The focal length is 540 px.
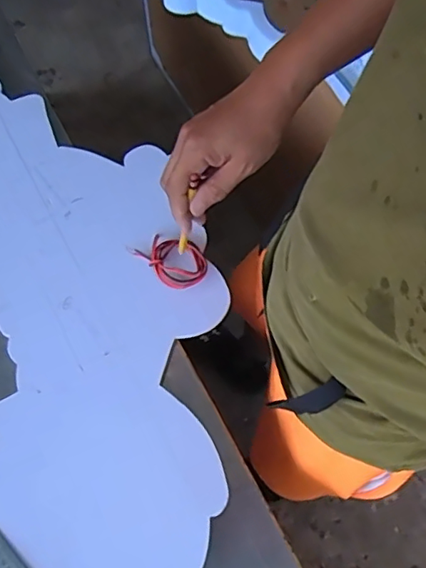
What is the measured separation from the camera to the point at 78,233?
30.95 inches

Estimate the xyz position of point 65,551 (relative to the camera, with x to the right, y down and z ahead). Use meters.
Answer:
(-0.171, 0.309, 0.604)

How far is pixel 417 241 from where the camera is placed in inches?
11.93

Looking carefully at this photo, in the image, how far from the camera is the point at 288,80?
46.8cm

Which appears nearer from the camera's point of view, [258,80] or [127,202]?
[258,80]

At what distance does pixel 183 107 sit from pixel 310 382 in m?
1.369

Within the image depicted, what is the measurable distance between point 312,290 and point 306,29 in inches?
8.58

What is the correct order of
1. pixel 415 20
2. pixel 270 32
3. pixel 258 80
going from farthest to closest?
pixel 270 32 > pixel 258 80 > pixel 415 20

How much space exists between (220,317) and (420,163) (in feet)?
1.463

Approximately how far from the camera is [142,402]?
67.8 centimetres

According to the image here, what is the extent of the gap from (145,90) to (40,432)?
1.611 metres

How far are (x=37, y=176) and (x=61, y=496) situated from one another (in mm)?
471

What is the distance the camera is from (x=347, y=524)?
132.2cm

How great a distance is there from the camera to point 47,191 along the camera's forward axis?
81.6 cm

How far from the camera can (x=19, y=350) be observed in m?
0.703

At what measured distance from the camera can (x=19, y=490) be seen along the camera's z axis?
625mm

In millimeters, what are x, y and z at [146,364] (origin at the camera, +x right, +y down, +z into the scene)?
(-88, 105, 697)

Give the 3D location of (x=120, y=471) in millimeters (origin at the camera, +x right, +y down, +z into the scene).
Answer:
(-115, 230, 649)

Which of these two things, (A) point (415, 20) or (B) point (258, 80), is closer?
(A) point (415, 20)

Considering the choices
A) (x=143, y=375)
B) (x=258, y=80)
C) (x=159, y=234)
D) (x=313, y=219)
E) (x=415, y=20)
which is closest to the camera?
(x=415, y=20)

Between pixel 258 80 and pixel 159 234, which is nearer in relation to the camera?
pixel 258 80

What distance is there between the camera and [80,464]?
64.7 centimetres

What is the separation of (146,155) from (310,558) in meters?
1.004
